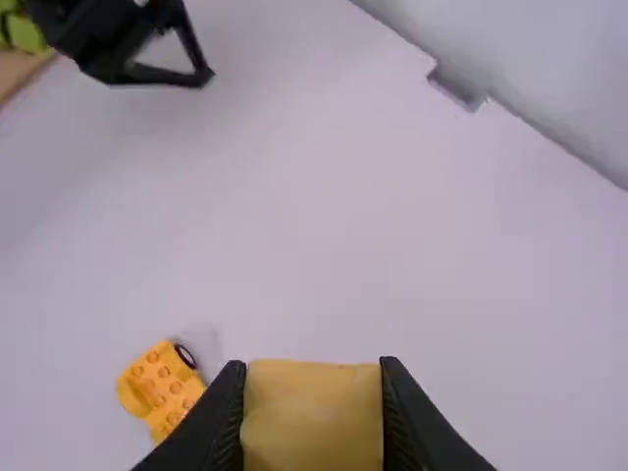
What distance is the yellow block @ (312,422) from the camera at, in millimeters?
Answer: 83 millimeters
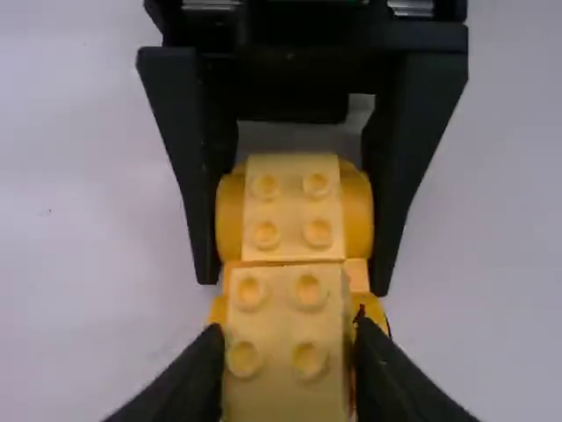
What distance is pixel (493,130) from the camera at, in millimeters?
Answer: 170 millimeters
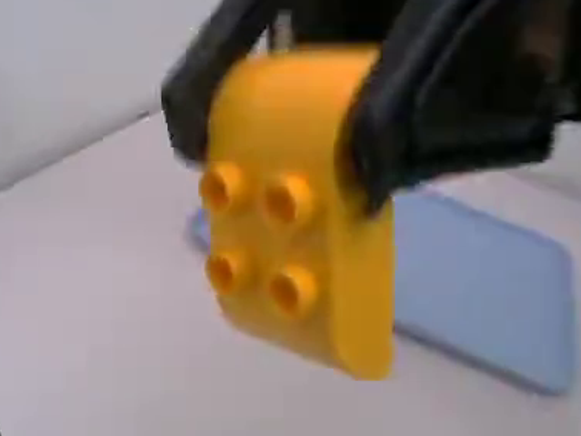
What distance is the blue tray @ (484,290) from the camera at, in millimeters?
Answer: 617 millimeters
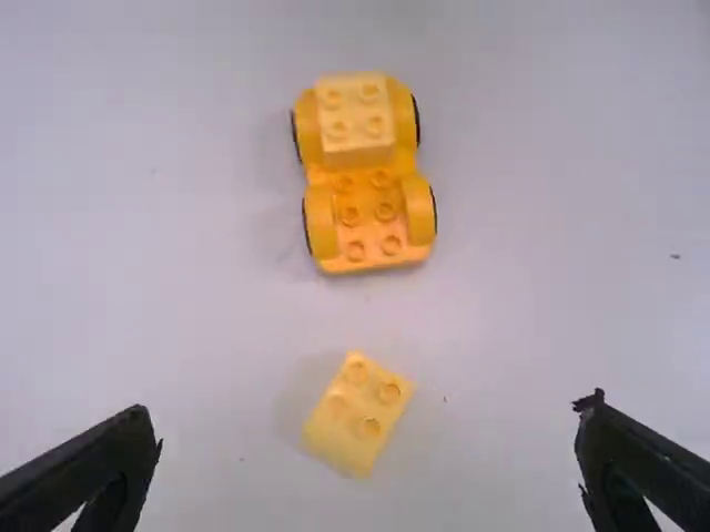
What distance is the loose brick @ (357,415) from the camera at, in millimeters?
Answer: 180 millimeters
